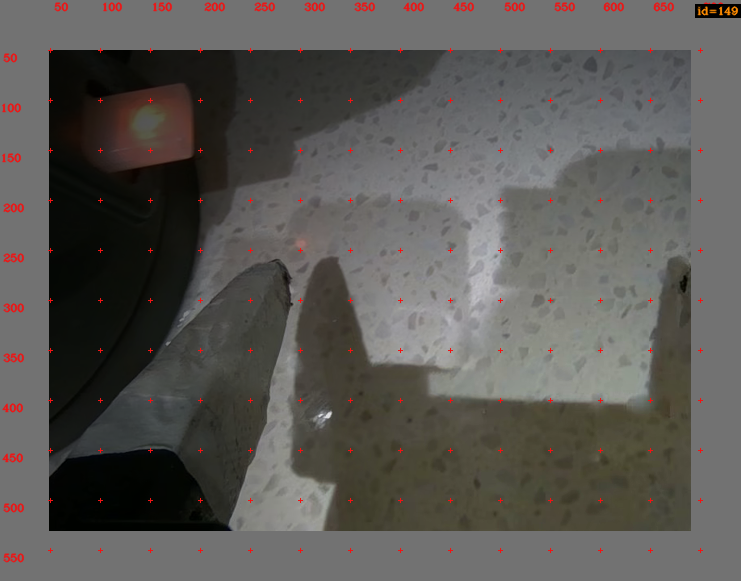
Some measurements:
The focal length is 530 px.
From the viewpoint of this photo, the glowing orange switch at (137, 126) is 12cm away.
